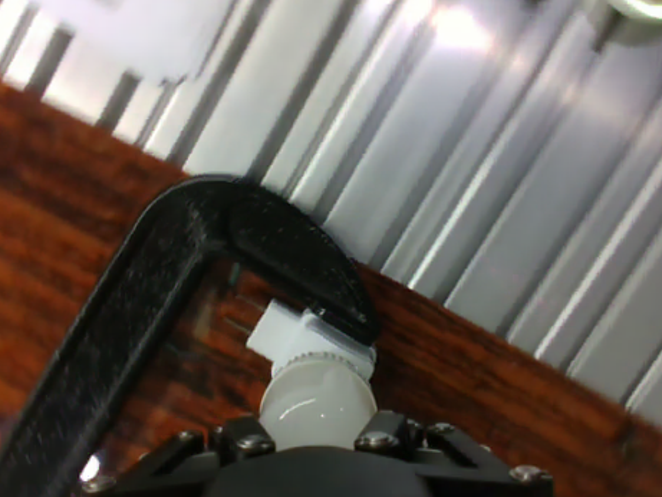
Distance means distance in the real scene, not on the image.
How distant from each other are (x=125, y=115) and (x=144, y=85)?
0.019m

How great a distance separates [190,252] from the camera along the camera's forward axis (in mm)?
338

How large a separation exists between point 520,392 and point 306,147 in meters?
0.178

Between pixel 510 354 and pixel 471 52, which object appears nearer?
pixel 471 52

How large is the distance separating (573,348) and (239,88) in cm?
22.8

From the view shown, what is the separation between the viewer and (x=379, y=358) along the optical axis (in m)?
0.357

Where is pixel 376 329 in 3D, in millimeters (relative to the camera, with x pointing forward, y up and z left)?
(334, -42, -24)

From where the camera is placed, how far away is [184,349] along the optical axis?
0.356 m

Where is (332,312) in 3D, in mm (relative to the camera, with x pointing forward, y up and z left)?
(338, -33, -1)

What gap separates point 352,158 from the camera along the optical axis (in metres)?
0.343

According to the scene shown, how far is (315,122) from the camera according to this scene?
340mm

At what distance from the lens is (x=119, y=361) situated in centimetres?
34.9

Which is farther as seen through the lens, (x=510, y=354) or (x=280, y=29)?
(x=510, y=354)

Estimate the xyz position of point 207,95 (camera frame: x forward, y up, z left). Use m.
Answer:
(0.338, 0.080, 0.064)

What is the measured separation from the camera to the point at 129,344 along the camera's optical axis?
34.7 cm

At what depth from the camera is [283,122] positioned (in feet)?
1.116

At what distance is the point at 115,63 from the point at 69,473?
0.223 metres

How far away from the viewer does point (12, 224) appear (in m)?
0.346

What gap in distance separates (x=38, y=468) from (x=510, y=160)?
0.307 meters

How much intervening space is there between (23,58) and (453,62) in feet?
0.726
